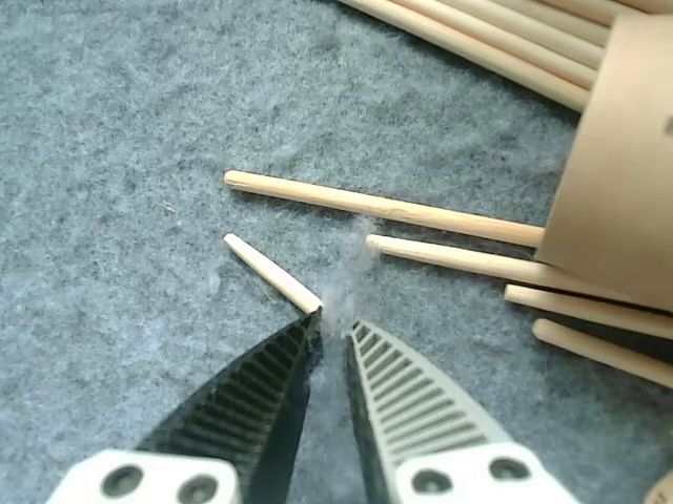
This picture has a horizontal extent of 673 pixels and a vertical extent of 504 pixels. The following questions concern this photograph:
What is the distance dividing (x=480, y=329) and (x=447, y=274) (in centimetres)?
1.8

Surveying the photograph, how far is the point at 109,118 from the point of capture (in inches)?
6.40

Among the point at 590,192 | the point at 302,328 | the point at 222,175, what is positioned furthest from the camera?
the point at 222,175

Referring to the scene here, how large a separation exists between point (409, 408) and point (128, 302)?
0.347ft

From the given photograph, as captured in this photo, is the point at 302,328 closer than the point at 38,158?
Yes

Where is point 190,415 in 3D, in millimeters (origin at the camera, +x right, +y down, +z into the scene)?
(-26, 30, 87)

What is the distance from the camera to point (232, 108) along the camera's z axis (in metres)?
0.154

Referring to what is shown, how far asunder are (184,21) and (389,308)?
0.118m

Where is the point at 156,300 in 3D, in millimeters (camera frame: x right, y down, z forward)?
(-57, 16, 152)

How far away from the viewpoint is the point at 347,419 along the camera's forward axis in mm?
138

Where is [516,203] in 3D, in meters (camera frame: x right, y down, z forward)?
(0.051, -0.014, 0.135)

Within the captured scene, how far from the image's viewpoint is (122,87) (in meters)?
0.163

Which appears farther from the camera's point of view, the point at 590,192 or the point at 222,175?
the point at 222,175

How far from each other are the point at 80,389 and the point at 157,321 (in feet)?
0.113

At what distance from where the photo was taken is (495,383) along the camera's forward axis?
131 mm

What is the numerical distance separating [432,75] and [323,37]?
0.037 metres

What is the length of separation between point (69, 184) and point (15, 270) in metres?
0.035

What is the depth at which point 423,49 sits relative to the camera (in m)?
0.145

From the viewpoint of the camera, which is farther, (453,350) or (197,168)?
(197,168)

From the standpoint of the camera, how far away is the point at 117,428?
0.496 ft

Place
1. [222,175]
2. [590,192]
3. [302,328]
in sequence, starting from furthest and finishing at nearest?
[222,175]
[302,328]
[590,192]

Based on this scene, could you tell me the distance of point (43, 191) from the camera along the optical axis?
0.165 metres

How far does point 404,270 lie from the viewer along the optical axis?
13.9 centimetres
